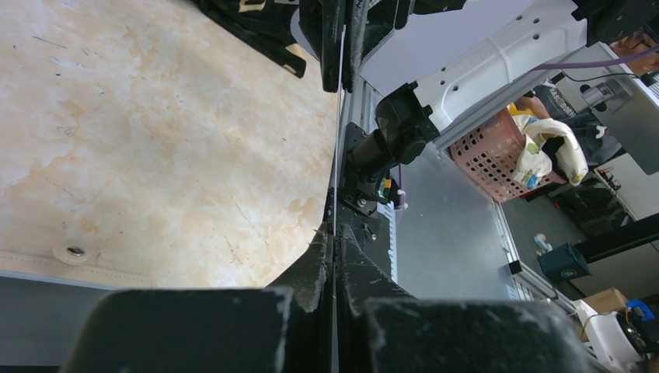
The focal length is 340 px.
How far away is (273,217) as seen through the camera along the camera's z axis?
0.383 metres

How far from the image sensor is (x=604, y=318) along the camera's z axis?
0.763m

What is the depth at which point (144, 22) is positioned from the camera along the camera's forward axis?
40.7 cm

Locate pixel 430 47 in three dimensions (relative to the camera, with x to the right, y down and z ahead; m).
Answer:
(0.209, -0.304, 0.727)

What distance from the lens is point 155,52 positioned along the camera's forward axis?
39.3cm

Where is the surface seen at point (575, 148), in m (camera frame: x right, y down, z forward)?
(0.569, -0.091, 0.787)

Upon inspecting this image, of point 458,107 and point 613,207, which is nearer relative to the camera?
point 458,107

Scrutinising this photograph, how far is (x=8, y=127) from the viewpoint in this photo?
252mm

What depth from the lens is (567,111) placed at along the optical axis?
887 mm

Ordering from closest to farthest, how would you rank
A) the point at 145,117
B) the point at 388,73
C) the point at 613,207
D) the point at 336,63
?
the point at 336,63 → the point at 145,117 → the point at 388,73 → the point at 613,207

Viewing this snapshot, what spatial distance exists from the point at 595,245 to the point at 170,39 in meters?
4.878

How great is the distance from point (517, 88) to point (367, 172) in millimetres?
490

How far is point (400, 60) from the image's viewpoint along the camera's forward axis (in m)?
0.756

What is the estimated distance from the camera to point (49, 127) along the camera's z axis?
0.270 metres

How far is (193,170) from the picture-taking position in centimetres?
34.4

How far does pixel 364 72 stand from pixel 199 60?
1.438 ft

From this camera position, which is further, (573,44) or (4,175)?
(573,44)

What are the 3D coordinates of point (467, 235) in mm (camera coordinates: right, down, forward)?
(279, 104, 706)

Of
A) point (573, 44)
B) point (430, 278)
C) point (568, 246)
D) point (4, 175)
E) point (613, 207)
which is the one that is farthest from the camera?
point (613, 207)

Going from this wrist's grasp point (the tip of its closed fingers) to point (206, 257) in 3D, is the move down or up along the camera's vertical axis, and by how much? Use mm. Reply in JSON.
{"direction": "down", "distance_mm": 45}

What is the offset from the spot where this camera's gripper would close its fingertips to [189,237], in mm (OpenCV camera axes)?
(-132, 27, 153)

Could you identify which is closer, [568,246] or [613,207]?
[568,246]

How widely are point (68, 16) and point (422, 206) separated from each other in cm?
57.1

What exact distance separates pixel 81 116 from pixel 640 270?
197.89 inches

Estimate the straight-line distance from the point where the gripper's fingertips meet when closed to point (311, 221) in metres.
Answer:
0.274

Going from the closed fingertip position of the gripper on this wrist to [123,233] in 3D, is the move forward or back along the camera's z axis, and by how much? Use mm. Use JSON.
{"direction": "forward", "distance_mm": 118}

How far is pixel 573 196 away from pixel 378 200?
6372 mm
